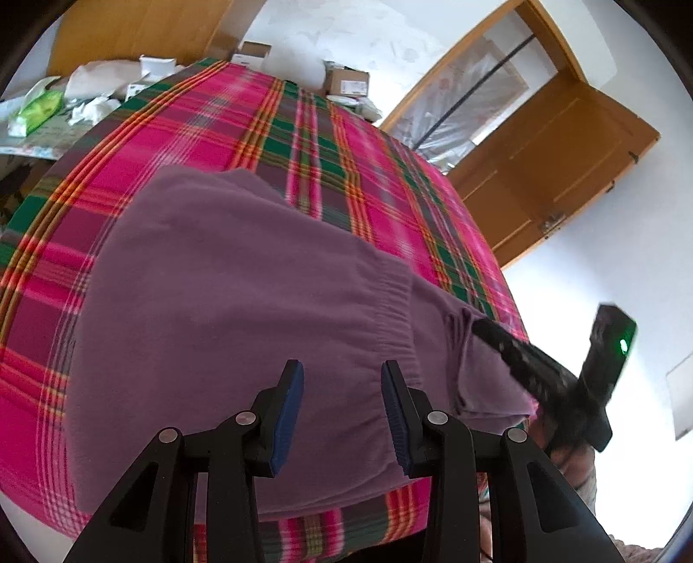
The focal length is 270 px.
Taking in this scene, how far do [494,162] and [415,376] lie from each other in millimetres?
2004

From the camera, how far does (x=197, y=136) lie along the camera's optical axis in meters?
0.216

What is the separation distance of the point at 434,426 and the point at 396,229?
29.2cm

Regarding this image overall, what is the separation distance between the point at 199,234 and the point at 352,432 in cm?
14.2

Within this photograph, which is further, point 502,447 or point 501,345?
point 501,345

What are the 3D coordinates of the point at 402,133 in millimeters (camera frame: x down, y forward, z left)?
(-1214, 1678, -418)

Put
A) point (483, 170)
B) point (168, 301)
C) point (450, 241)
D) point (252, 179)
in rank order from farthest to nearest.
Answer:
1. point (483, 170)
2. point (450, 241)
3. point (252, 179)
4. point (168, 301)

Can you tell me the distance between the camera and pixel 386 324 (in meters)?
0.179

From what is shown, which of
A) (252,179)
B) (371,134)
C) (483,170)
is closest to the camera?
(252,179)

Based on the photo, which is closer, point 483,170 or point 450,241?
point 450,241

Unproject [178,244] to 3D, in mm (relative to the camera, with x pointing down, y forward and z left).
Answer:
(-30, 129, 95)

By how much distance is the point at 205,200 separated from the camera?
0.481 feet

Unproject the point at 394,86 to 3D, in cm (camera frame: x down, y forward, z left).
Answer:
(-118.4, 113.7, -27.3)

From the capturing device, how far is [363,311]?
0.578 feet

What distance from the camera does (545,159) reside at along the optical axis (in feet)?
3.806

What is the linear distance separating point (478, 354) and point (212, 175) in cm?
30.2

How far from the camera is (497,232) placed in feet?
4.715

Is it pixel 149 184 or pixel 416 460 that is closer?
pixel 416 460

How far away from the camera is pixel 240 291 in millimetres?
140

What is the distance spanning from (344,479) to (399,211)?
0.343m

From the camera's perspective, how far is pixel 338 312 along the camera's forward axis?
6.54 inches

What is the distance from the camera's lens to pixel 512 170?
1.392 m

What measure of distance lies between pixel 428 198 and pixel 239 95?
1.322 ft
